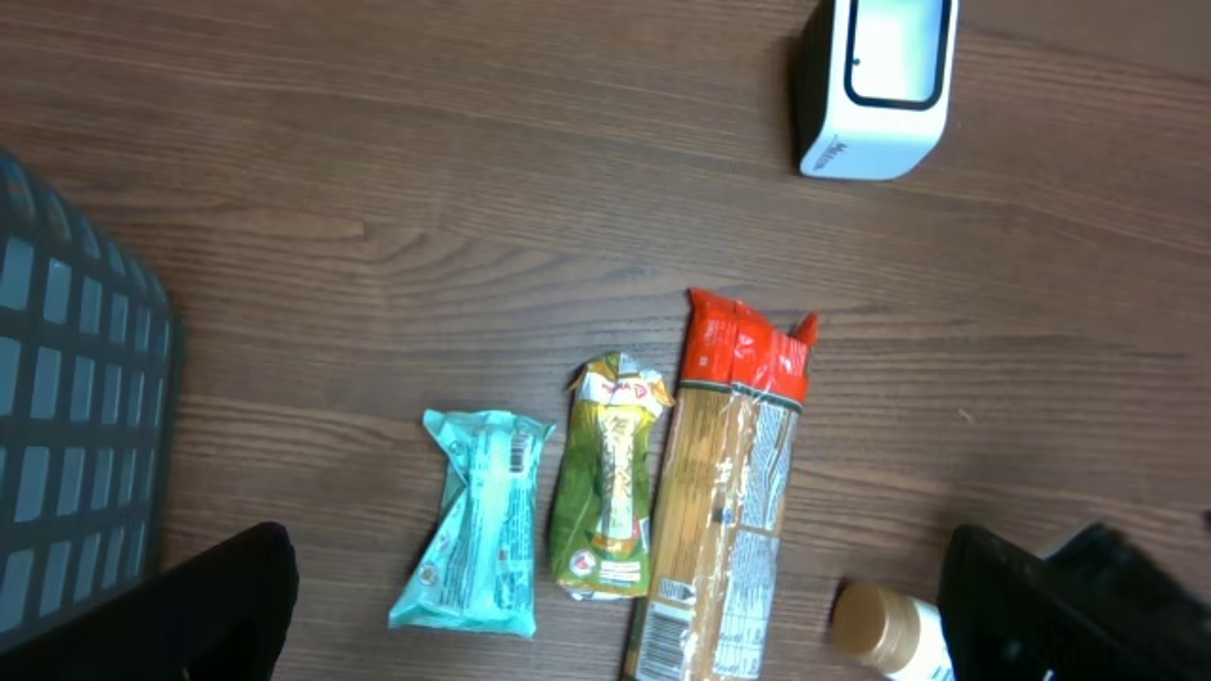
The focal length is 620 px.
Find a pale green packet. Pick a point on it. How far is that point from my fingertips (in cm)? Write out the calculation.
Where the fingertips would meet: at (601, 560), depth ≈ 9.5 cm
Pale green packet: at (468, 593), depth ≈ 33.9 cm
Ahead = object depth - fingertip depth = 33.9 - 9.5 = 24.4 cm
Right of the fingertips ≈ -7.6 cm
Down from the fingertips ≈ 10.5 cm
Total distance = √(ahead² + right² + down²) = √(24.4² + (-7.6)² + 10.5²) = 27.6 cm
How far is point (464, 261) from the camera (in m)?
0.41
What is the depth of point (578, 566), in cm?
34.3
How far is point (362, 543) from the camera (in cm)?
36.6
